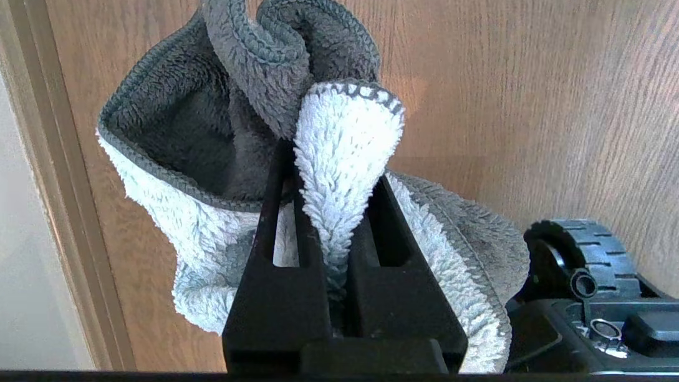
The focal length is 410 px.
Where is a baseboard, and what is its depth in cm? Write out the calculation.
Position in the image: (38, 138)
Endpoints: (28, 155), (79, 141)
Size in pixels = √((79 − 28)² + (155 − 141)²) = 53 px
Actual size ≈ 6.5 cm
Depth = focal length × actual size ÷ size in pixels = 410 × 6.5 ÷ 53 = 50.3 cm
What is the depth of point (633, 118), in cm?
47.9
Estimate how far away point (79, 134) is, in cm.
51.8
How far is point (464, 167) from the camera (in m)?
0.515
